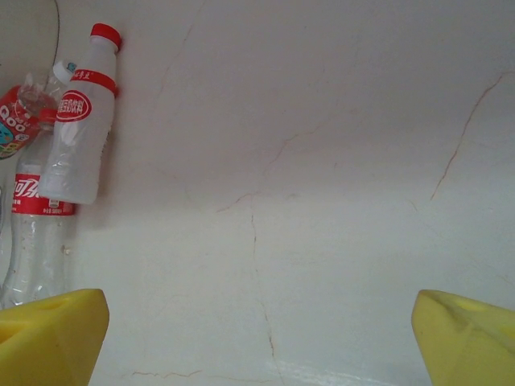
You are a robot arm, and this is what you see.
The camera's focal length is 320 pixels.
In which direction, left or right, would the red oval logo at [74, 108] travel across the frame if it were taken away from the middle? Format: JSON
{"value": "left"}

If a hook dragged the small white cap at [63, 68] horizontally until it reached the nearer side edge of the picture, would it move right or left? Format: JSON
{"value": "left"}

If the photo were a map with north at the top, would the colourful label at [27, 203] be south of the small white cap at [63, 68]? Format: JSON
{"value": "yes"}

